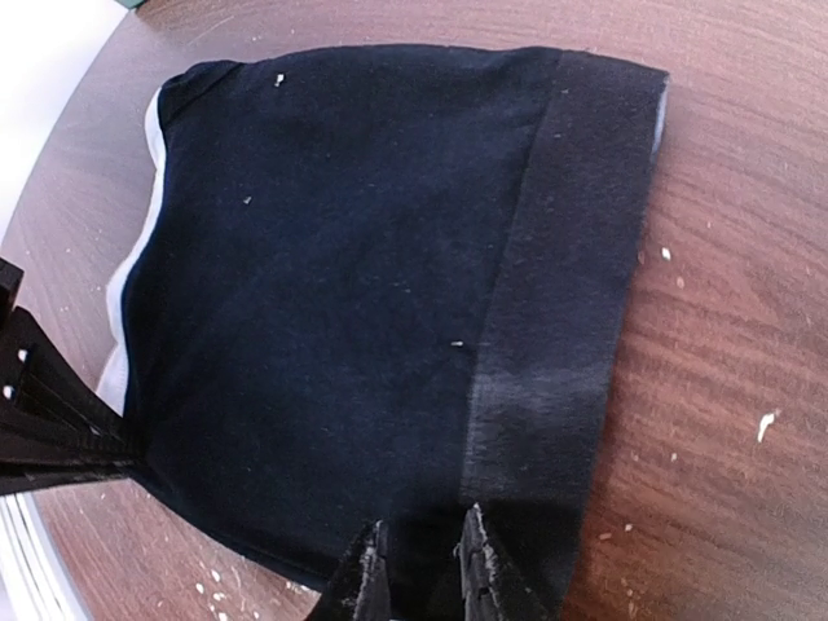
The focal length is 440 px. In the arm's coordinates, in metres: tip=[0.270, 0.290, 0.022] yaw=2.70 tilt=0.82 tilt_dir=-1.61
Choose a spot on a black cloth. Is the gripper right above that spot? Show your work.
Black cloth: pixel (375, 291)
Where the gripper would land: (441, 535)
Gap right in the image ≈ -0.017 m
Gap up in the image ≈ 0.067 m
Image right, in the arm's axes = (cos(yaw), sin(yaw)) = (cos(2.70), sin(2.70)) = (-0.904, 0.427)
Image up, in the arm's axes = (-sin(yaw), cos(yaw)) = (-0.427, -0.904)
Move = gap right · image right + gap up · image up = -0.017 · (-0.904, 0.427) + 0.067 · (-0.427, -0.904) = (-0.013, -0.068) m
Goal = tip + move = (0.270, 0.290) + (-0.013, -0.068) = (0.257, 0.222) m
Distance to move = √((-0.013)² + (-0.068)²) = 0.069 m
Lined up (within 0.02 m)? 0.069 ≥ 0.02, so no
